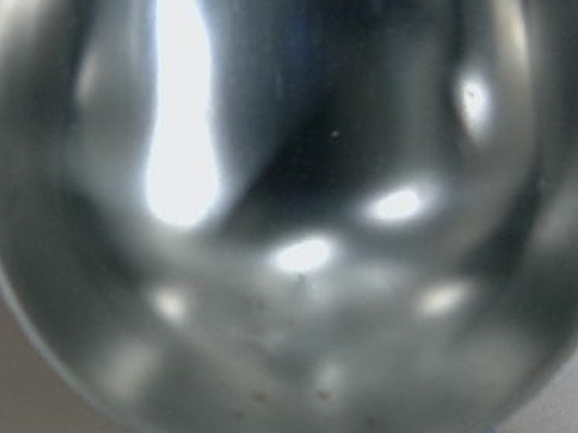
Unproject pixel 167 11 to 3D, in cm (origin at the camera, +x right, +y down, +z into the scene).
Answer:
(-2.3, -3.9, 13.2)

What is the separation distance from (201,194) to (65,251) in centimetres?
2.7

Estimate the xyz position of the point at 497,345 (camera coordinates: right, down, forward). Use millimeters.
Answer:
(37, 23, 131)

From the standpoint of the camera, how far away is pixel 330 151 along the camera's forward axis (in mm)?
133

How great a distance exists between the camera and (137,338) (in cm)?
12.2

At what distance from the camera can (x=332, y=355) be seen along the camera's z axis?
0.120 metres

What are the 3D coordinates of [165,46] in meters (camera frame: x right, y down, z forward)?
(-0.023, -0.032, 0.132)

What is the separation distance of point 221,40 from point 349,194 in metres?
0.037

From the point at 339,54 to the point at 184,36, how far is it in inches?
1.16

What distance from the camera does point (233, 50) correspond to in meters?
0.131

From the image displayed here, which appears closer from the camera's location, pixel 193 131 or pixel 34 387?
pixel 193 131

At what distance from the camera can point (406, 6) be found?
5.57 inches

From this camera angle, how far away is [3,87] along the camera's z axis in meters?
0.133

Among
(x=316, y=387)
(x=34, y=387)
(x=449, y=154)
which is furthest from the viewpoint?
(x=34, y=387)

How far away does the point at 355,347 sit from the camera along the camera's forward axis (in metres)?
0.121

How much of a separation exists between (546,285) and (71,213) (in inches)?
3.56

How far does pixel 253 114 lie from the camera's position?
0.429 feet

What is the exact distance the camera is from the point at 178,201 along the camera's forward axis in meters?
0.130

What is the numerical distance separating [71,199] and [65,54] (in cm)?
2.8

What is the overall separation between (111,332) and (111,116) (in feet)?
0.132

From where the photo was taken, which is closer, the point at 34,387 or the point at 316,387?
the point at 316,387

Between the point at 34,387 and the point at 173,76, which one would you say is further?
the point at 34,387

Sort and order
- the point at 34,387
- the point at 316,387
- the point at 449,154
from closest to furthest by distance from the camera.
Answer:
the point at 316,387
the point at 449,154
the point at 34,387
